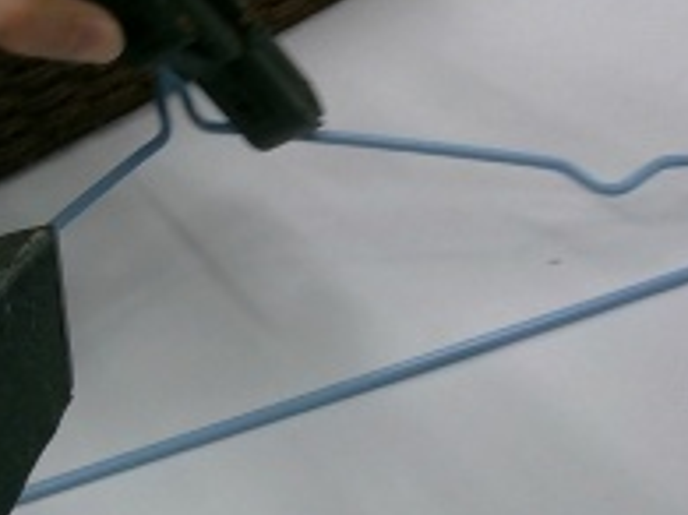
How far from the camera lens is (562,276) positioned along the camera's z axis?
0.886ft

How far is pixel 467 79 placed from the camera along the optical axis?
0.357m

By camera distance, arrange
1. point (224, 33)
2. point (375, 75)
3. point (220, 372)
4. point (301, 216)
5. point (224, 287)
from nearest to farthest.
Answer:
point (224, 33) < point (220, 372) < point (224, 287) < point (301, 216) < point (375, 75)

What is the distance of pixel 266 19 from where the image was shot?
1.293ft

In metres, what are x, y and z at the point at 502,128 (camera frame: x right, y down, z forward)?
(0.068, -0.055, 0.329)

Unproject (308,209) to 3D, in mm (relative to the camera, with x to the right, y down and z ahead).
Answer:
(-15, -20, 313)

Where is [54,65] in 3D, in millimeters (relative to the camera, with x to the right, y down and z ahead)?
(-132, -88, 340)

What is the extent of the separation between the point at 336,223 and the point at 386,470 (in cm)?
10.8

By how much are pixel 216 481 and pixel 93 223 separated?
141 millimetres

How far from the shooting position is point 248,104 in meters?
0.234

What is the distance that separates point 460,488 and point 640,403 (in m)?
0.060

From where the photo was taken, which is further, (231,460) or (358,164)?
(358,164)

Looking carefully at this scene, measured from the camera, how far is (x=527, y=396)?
241mm

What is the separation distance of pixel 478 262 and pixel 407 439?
0.075 m

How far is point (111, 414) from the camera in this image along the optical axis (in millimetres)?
259

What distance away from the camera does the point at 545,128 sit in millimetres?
324

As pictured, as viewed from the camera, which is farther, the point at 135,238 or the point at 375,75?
the point at 375,75

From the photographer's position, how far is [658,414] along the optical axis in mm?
231

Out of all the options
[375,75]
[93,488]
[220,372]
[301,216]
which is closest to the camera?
[93,488]

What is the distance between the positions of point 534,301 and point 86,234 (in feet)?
0.610

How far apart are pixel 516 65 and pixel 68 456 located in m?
0.255

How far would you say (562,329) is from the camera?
0.256 meters

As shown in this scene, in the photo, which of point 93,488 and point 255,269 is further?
point 255,269
